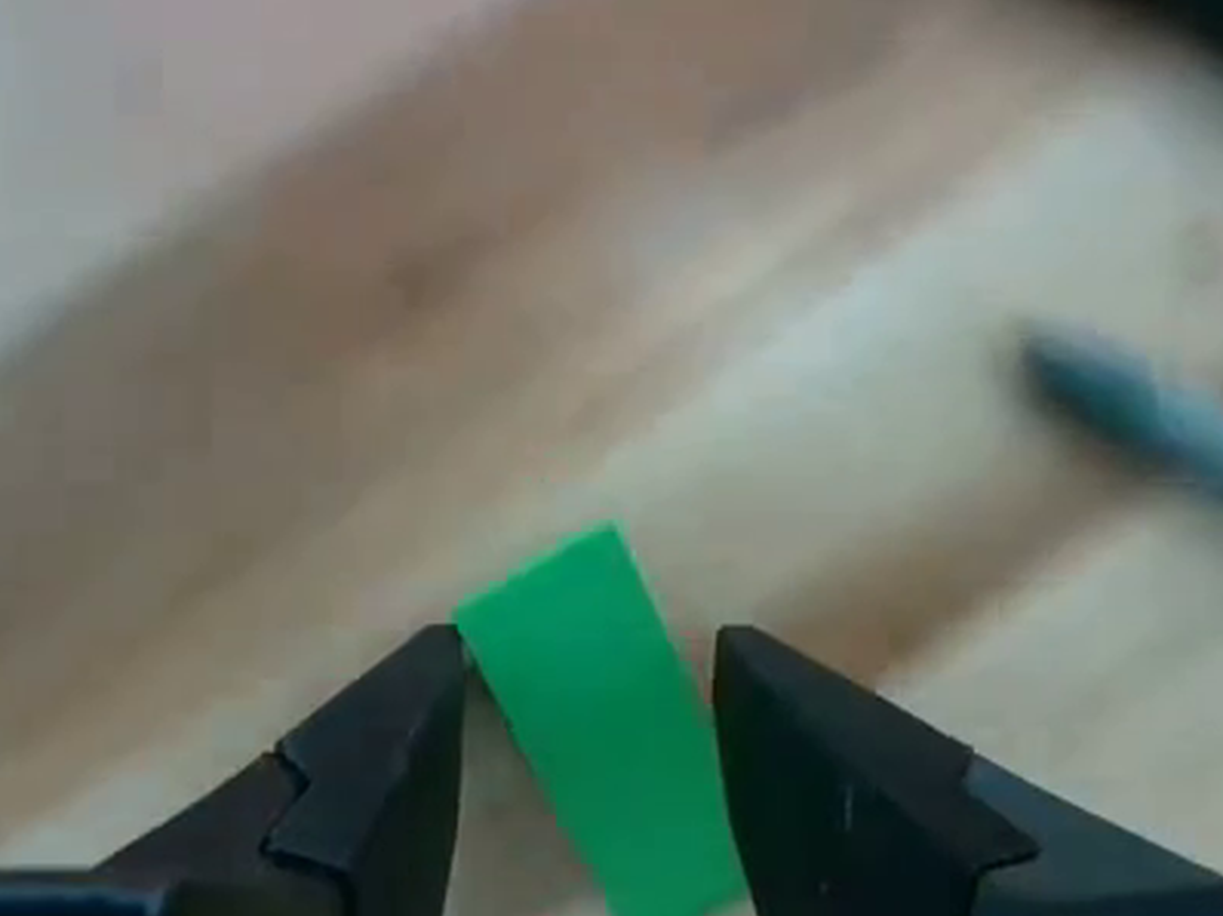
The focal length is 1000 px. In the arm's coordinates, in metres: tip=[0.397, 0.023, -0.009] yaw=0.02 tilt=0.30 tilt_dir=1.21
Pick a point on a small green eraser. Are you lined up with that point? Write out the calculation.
Small green eraser: at (597, 723)
Where the gripper would land: (605, 677)
Error right in the picture ≈ -0.002 m
Error up in the picture ≈ -0.004 m
Picture right, in the arm's axes = (cos(yaw), sin(yaw)) = (cos(0.02), sin(0.02)) = (1.000, 0.020)
Picture up, in the arm's axes = (-sin(yaw), cos(yaw)) = (-0.020, 1.000)
Move = error right × picture right + error up × picture up = -0.002 × (1.000, 0.020) + (-0.004) × (-0.020, 1.000) = (-0.002, -0.004) m
New position = tip + move = (0.397, 0.023) + (-0.002, -0.004) = (0.395, 0.019) m
Distance to move = √((-0.002)² + (-0.004)²) = 0.004 m
Lined up (within 0.02 m)? 0.004 < 0.02, so yes
